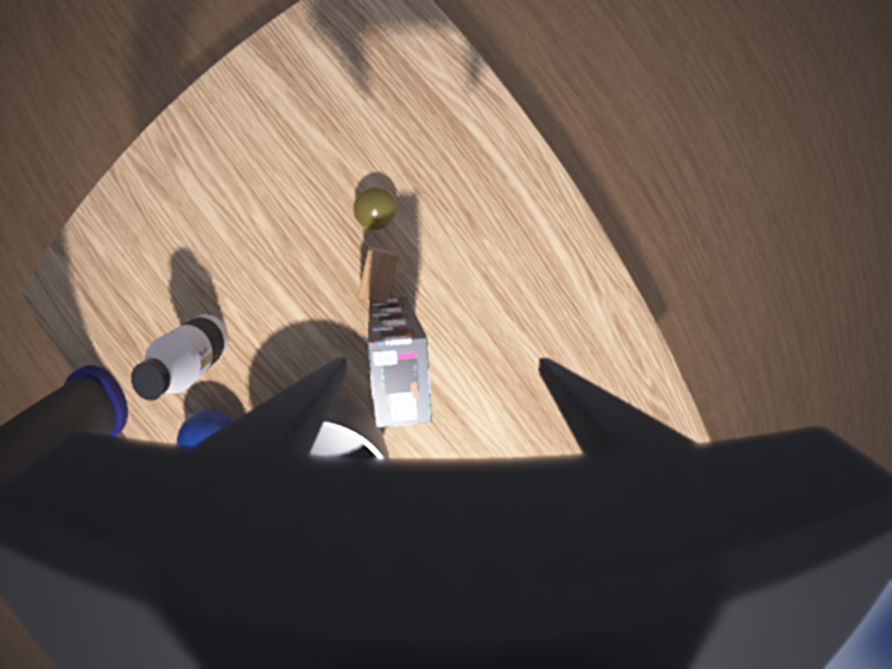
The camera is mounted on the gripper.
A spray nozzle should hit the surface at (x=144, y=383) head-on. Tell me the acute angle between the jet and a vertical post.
approx. 0°
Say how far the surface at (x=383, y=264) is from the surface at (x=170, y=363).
approx. 7.4 in
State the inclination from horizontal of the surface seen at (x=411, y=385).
approx. 0°
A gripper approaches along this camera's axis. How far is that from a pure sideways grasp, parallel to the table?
approx. 73°
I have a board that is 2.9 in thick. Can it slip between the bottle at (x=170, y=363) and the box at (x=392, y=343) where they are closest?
yes
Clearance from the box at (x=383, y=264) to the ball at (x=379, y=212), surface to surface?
approx. 0.6 in
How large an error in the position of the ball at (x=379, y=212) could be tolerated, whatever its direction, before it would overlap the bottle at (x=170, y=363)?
approx. 6.7 in
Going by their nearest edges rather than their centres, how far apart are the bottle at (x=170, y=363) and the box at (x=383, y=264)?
approx. 5.6 in
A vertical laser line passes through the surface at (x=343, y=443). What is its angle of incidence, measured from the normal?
approx. 0°
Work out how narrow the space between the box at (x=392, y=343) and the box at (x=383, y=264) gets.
approx. 0.2 in
